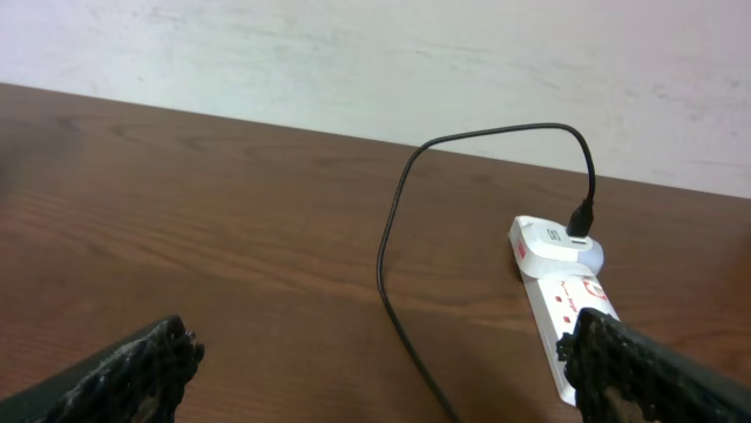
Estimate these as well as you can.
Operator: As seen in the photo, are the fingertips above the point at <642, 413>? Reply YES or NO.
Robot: YES.
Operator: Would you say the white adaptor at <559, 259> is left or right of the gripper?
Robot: right
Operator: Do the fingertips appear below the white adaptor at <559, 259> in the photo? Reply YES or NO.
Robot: YES.
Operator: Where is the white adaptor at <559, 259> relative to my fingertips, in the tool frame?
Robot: 16.4 cm to the right, 10.7 cm down, 21.6 cm forward.
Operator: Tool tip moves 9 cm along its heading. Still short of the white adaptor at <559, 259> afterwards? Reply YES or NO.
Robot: YES.
